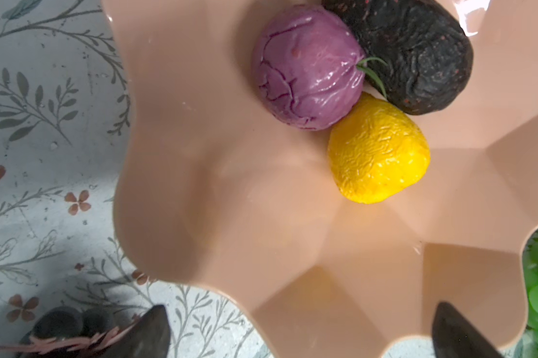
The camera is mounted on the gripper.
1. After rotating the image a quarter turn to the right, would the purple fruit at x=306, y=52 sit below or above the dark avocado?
above
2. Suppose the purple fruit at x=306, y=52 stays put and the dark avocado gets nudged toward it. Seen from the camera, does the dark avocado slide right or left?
left
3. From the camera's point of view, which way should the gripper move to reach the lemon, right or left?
right
